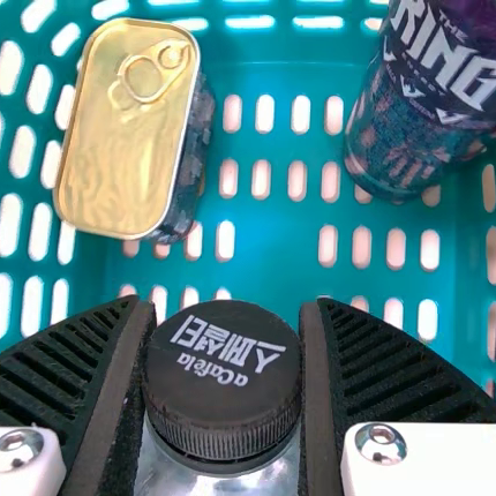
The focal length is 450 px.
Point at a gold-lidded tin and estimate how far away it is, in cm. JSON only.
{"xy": [121, 133], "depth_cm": 20.5}
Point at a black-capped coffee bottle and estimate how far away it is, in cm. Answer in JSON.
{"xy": [222, 375], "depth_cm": 10.3}
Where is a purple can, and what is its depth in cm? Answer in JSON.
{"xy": [422, 110], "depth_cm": 13.9}
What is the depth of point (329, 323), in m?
0.111
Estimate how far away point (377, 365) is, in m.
0.095
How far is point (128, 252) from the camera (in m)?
0.250
